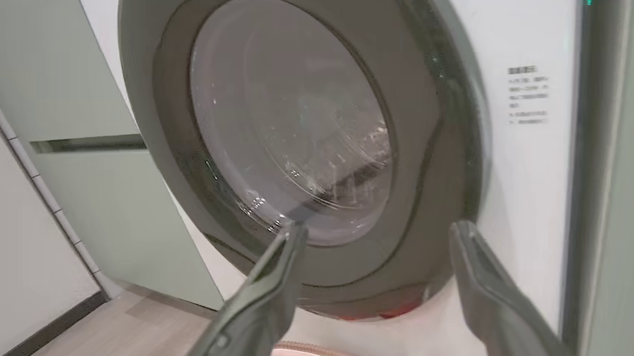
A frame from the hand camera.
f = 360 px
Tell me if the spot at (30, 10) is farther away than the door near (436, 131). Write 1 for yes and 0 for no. 1
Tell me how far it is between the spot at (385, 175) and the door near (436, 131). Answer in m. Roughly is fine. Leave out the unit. 0.11
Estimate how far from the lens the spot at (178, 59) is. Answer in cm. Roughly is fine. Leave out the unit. 49
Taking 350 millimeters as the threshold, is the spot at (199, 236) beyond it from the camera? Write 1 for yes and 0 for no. 1
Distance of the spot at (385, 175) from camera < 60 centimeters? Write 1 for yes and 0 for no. 1
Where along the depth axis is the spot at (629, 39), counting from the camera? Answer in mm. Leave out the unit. 230
